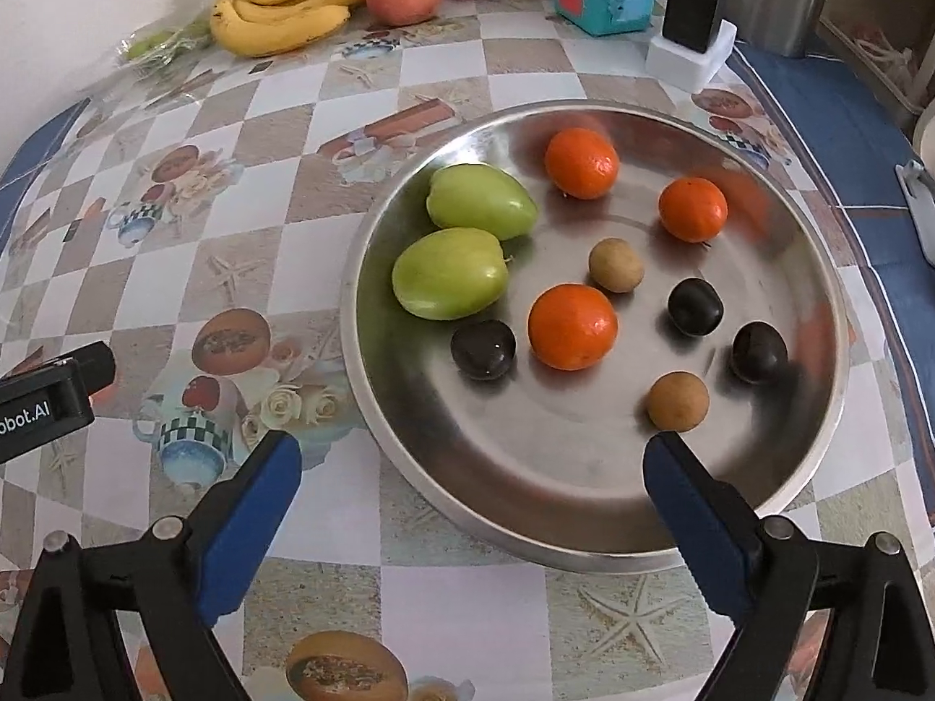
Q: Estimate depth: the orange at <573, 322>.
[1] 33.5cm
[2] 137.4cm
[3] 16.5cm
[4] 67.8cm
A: [3]
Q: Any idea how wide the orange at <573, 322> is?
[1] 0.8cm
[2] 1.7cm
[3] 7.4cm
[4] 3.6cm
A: [4]
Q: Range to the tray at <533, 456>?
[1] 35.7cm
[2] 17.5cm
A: [2]
